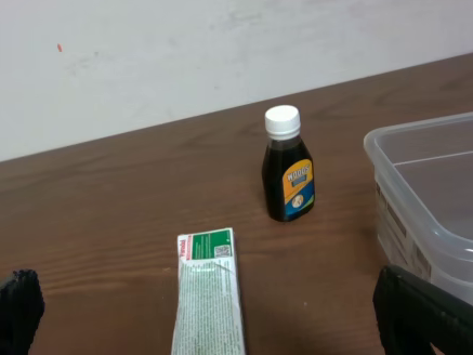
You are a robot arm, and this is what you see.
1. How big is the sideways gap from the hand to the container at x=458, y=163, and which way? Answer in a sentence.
The off-center distance of the container at x=458, y=163 from the gripper centerline is 20.9 cm to the right.
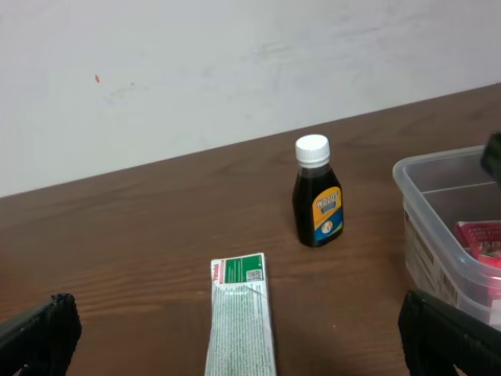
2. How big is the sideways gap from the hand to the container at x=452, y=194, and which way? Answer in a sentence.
The off-center distance of the container at x=452, y=194 from the gripper centerline is 18.5 cm to the right.
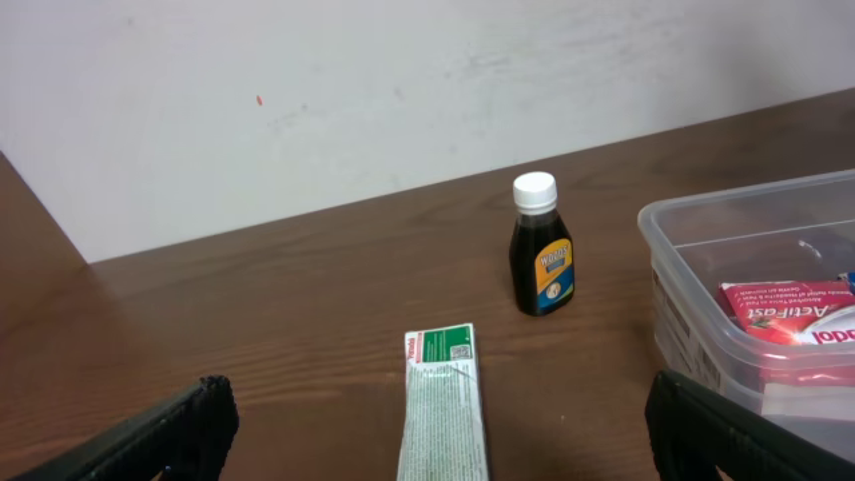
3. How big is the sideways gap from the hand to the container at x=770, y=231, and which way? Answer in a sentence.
The off-center distance of the container at x=770, y=231 from the gripper centerline is 21.6 cm to the right.
